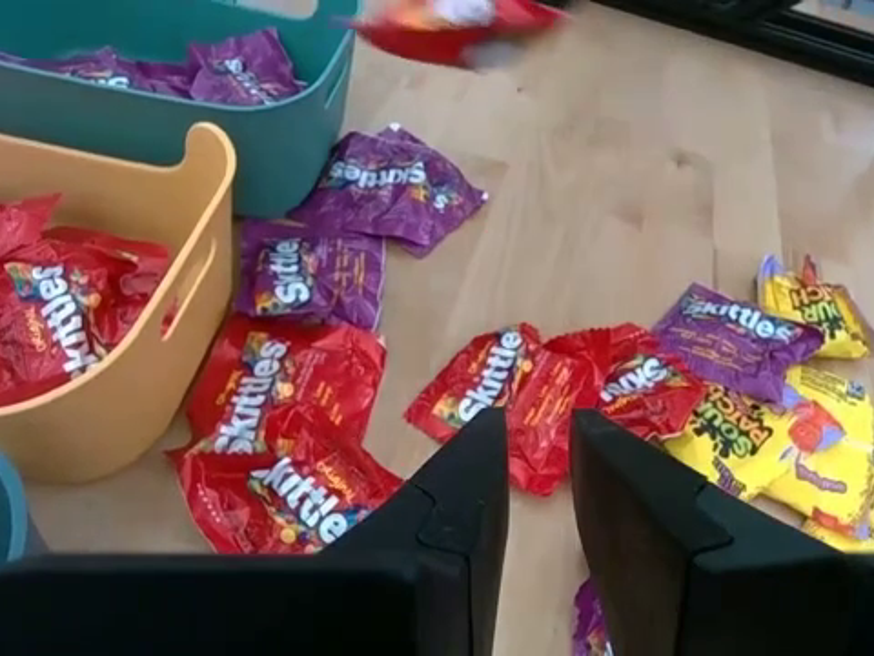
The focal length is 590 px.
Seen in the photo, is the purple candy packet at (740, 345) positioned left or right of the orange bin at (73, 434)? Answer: Right.
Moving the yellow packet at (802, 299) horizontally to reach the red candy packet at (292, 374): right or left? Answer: Left.
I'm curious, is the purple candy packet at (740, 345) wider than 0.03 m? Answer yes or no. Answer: Yes.
